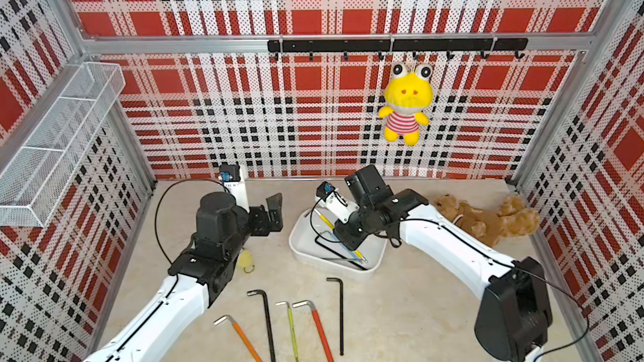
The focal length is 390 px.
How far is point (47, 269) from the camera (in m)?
0.82
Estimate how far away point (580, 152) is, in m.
1.00
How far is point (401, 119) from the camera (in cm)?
100.6
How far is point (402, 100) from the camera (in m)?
0.94
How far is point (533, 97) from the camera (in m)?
1.05
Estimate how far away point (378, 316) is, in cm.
96.3
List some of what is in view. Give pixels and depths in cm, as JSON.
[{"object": "thin black hex key", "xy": [341, 344], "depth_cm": 90.4}, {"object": "red handled hex key", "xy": [323, 337], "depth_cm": 91.0}, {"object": "white wire mesh basket", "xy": [30, 186], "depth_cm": 70.6}, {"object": "yellow frog plush toy", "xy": [409, 91], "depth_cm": 93.1}, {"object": "black hook rail", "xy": [481, 45], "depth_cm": 90.1}, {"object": "orange handled hex key", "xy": [243, 338], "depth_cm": 91.7}]
